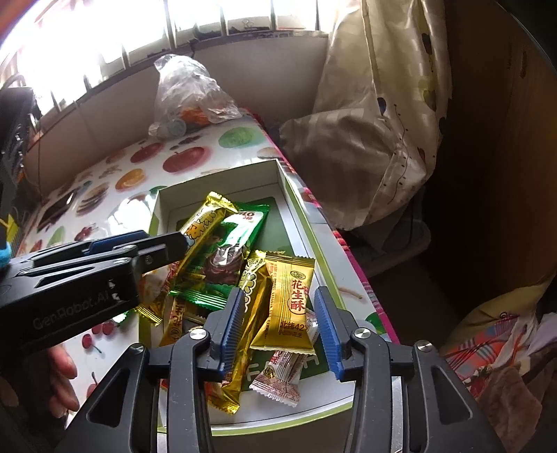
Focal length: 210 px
Is point x=333, y=412 nearer the camera than point x=280, y=402 is? (yes/no)
Answer:
yes
How far does point x=308, y=371 lie from the point of view of this shot in centimeters?
Answer:
13.0
Compute the depth of point x=230, y=286 in camera coordinates. (Unit: centimeters)
Answer:
15.6
